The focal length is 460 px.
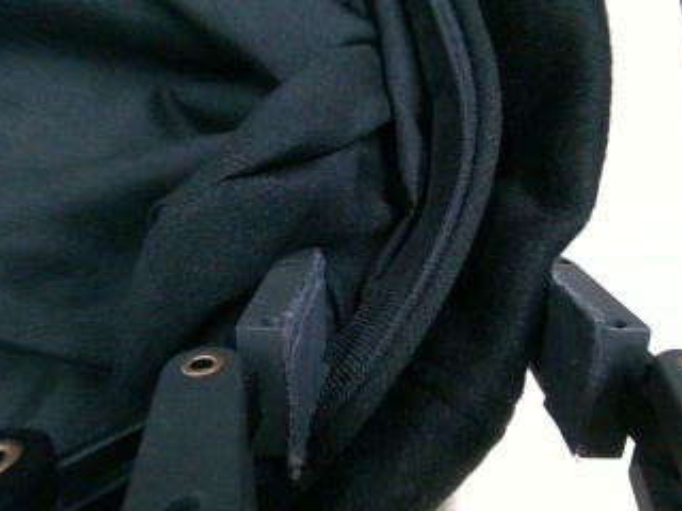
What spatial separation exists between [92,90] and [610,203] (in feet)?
0.48

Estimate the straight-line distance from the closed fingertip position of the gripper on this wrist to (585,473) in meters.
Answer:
0.07

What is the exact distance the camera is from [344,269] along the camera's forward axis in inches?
3.55

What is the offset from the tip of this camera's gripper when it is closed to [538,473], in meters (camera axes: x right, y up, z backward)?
(0.035, -0.052, -0.009)

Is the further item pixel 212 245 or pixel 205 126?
pixel 205 126

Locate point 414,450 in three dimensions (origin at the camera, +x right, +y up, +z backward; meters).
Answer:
(0.014, -0.036, -0.084)

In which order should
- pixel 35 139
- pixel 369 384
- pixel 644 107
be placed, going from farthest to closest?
pixel 644 107 → pixel 35 139 → pixel 369 384

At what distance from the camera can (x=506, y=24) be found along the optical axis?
0.09m

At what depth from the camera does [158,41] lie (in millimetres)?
98

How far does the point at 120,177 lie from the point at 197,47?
32mm

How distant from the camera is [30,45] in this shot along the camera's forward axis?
0.10m

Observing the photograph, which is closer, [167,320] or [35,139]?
[167,320]

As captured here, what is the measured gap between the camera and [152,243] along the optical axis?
0.08m

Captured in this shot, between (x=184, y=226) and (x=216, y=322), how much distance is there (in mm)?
18

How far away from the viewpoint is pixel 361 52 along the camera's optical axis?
0.10 m

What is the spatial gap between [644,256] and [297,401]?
0.407 feet

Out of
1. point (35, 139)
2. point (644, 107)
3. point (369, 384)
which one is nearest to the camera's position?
point (369, 384)

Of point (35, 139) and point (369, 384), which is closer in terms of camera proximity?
point (369, 384)

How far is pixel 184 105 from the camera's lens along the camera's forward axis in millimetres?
101

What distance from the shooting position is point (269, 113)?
0.260ft

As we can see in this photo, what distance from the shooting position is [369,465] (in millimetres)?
74

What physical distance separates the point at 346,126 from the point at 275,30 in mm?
24

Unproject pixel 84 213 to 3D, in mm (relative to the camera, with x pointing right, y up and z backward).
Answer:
(-45, 7, -86)

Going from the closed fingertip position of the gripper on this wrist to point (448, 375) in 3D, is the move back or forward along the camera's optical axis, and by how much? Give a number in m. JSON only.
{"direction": "back", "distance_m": 0.019}

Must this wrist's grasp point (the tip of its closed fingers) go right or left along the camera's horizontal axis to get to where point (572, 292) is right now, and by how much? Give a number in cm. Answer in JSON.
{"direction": "right", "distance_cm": 1.9}

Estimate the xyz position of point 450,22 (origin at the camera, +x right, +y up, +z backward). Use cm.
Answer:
(2.3, 5.0, -9.6)
